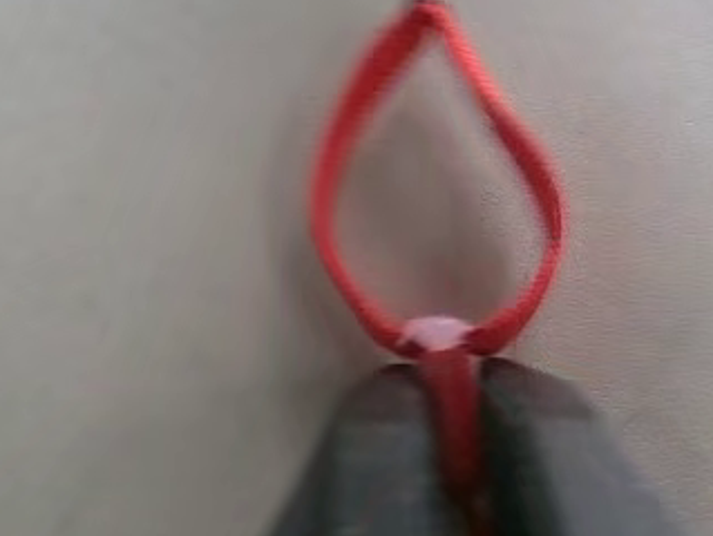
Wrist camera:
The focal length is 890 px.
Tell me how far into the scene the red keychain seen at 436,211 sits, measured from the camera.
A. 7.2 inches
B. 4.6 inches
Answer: B. 4.6 inches
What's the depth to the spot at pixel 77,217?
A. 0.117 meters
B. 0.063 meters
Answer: A. 0.117 meters
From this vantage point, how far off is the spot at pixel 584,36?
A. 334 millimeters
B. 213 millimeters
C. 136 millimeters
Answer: C. 136 millimeters
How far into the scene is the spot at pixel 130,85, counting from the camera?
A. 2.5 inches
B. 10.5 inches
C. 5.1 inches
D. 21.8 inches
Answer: C. 5.1 inches
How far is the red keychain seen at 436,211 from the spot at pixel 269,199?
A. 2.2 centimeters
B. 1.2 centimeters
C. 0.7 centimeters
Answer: A. 2.2 centimeters
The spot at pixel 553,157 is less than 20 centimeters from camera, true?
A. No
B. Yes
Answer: B. Yes
